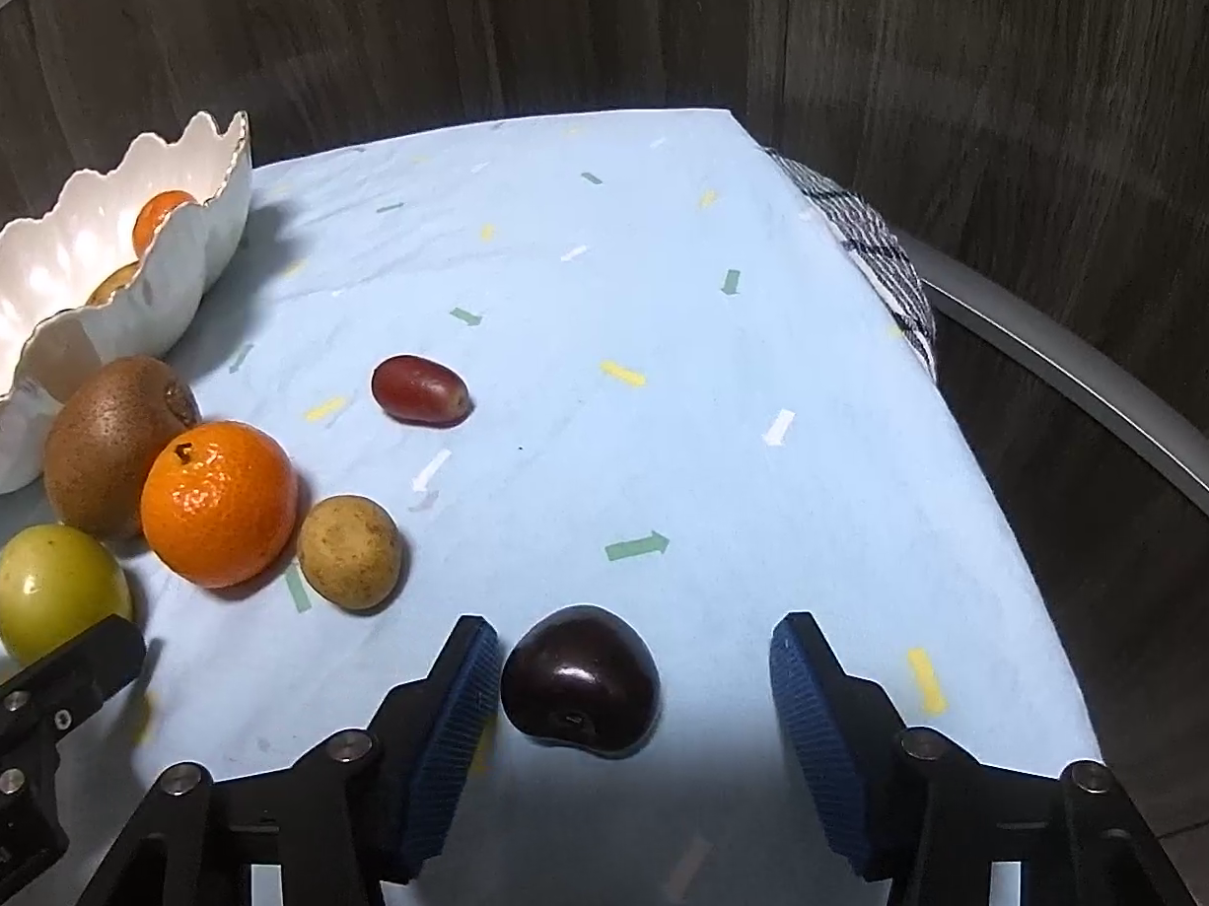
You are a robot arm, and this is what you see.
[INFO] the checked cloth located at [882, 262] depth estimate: 8.8 in
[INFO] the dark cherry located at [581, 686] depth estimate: 4.0 in
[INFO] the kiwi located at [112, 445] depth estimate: 5.0 in
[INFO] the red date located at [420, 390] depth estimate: 6.6 in
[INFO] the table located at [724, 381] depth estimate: 6.9 in
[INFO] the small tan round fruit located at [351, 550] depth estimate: 5.0 in
